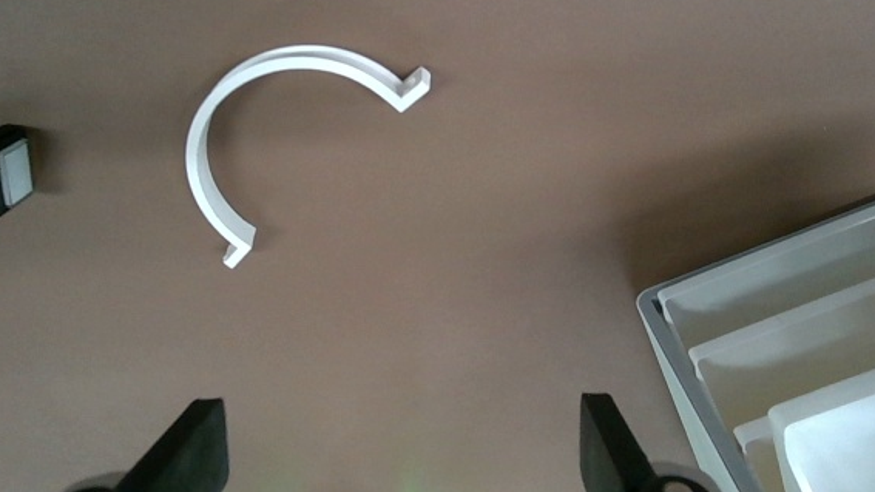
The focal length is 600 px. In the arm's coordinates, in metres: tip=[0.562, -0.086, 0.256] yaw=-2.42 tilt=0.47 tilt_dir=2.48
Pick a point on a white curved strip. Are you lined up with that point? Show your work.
White curved strip: pixel (400, 93)
Where the gripper would land: (389, 75)
Error right in the image ≈ 0.006 m
Error up in the image ≈ -0.010 m
Image right, in the arm's axes = (cos(yaw), sin(yaw)) = (cos(-2.42), sin(-2.42)) = (-0.751, -0.661)
Image up, in the arm's axes = (-sin(yaw), cos(yaw)) = (0.661, -0.751)
Move = error right * image right + error up * image up = 0.006 * (-0.751, -0.661) + (-0.010) * (0.661, -0.751) = (-0.011, 0.004) m
Target = tip + move = (0.562, -0.086) + (-0.011, 0.004) = (0.551, -0.082) m
Distance to move = sqrt((-0.011)^2 + 0.004^2) = 0.012 m
Lined up (within 0.02 m)? 0.012 < 0.02, so yes
